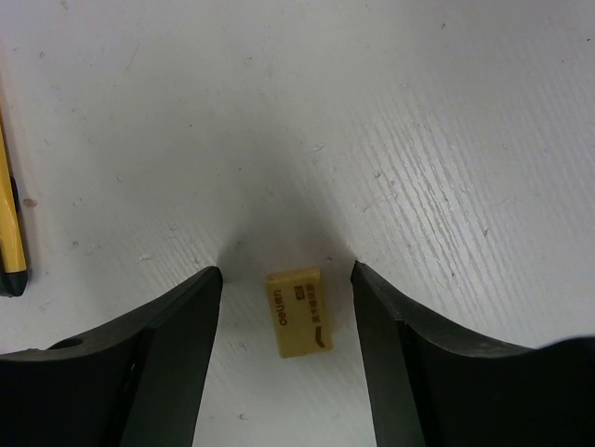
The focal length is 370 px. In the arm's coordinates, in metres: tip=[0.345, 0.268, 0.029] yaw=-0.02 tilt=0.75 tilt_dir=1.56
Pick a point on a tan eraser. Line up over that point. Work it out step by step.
Tan eraser: pixel (298, 312)
Where the gripper would land: (286, 273)
Gap right in the image ≈ 0.005 m
Gap up in the image ≈ -0.013 m
Image right, in the arm's axes = (cos(yaw), sin(yaw)) = (cos(-0.02), sin(-0.02)) = (1.000, -0.020)
Image up, in the arm's axes = (-sin(yaw), cos(yaw)) = (0.020, 1.000)
Move = gap right × image right + gap up × image up = 0.005 × (1.000, -0.020) + (-0.013) × (0.020, 1.000) = (0.005, -0.013) m
Target = tip + move = (0.345, 0.268) + (0.005, -0.013) = (0.350, 0.255) m
Distance to move = √(0.005² + (-0.013)²) = 0.014 m
Already lined up (within 0.02 m)? 0.014 < 0.02, so yes
